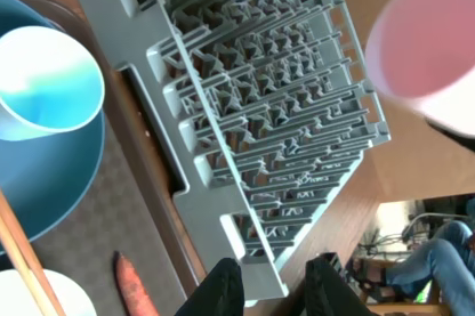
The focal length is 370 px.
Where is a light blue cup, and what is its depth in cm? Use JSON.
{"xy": [37, 91], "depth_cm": 30.6}
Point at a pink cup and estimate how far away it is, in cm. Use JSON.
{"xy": [448, 59], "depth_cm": 17.1}
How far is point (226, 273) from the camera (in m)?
0.09
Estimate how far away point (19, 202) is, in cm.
29.7
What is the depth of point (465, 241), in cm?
184.2
